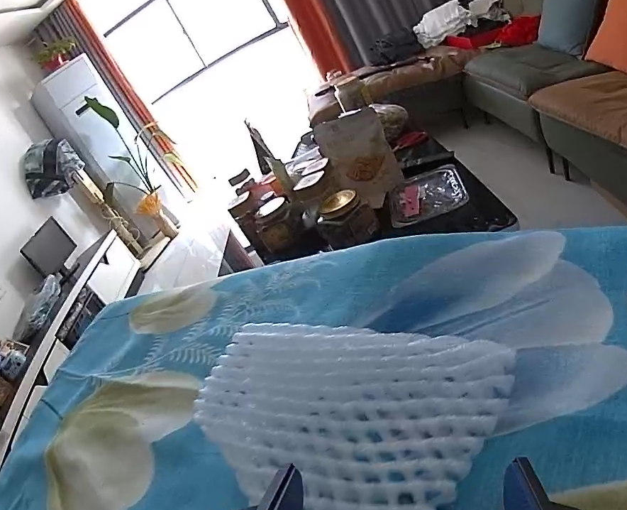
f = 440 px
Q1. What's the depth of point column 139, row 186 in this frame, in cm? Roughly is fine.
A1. 310cm

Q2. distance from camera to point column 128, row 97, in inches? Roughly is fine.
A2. 124in

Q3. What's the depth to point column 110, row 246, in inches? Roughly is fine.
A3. 104in

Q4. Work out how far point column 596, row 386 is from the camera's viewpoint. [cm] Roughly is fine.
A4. 11cm

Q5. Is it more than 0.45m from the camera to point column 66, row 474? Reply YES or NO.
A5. NO

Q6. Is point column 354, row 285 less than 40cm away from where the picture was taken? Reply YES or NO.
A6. YES

